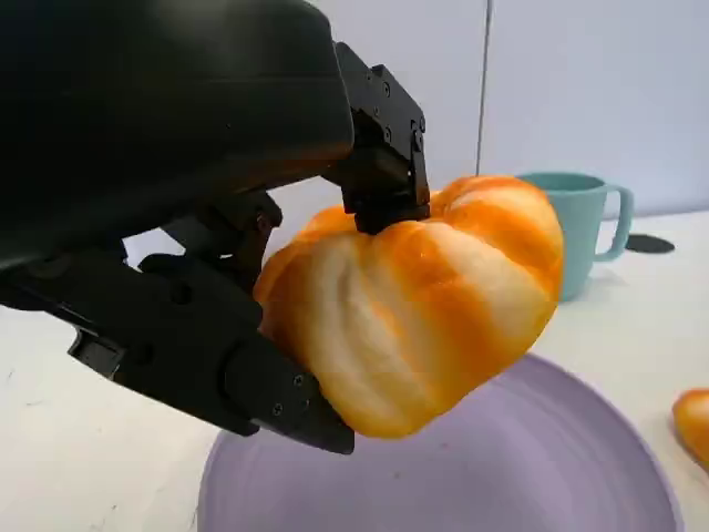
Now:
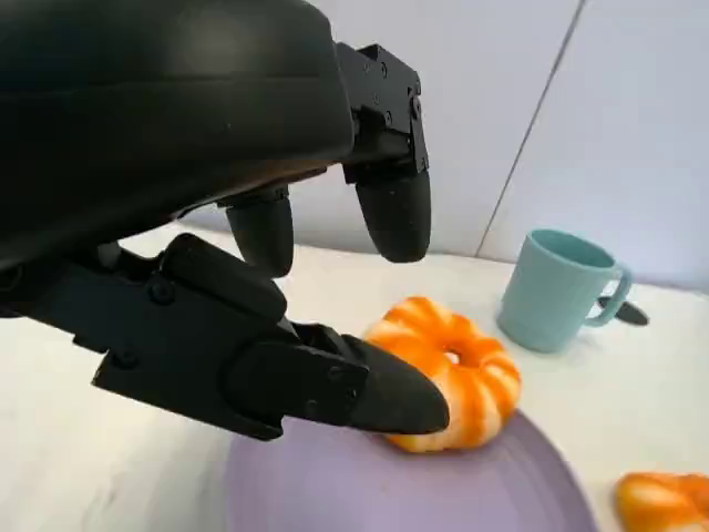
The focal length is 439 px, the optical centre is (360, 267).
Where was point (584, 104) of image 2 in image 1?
[530, 41]
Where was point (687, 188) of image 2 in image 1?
[669, 101]
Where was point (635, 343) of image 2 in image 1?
[659, 270]
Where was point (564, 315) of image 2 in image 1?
[567, 251]
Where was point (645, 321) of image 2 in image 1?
[669, 249]
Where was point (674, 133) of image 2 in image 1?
[634, 46]
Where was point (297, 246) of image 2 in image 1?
hidden
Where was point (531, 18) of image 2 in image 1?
out of view
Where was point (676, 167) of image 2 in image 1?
[649, 81]
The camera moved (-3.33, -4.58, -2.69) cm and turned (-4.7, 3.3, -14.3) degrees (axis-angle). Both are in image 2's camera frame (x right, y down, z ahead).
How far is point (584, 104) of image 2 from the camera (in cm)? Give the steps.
Same point in image 1: (530, 41)
Lens distortion: small
Without the rotation = (530, 41) rotated by (4.7, -3.3, 14.3) degrees = (564, 48)
Disparity in y = 48 − 104 = -56 px
Pixels from centre = 48 − 267 = -219 px
Depth = (focal length × move down − pixels from centre × move ahead) ÷ disparity = (439 × (-4.58) − (-219) × (-2.69)) ÷ (-56) = (-2010.62 − 589.11) ÷ (-56) = -2599.73 ÷ (-56) = 46.4 cm
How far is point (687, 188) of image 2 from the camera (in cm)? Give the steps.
Same point in image 1: (669, 101)
Lens distortion: small
Without the rotation = (669, 101) rotated by (4.7, -3.3, 14.3) degrees = (675, 145)
Disparity in y = 145 − 188 = -43 px
Pixels from centre = 145 − 267 = -122 px
Depth = (focal length × move down − pixels from centre × move ahead) ÷ disparity = (439 × (-4.58) − (-122) × (-2.69)) ÷ (-43) = (-2010.62 − 328.18) ÷ (-43) = -2338.8 ÷ (-43) = 54.4 cm
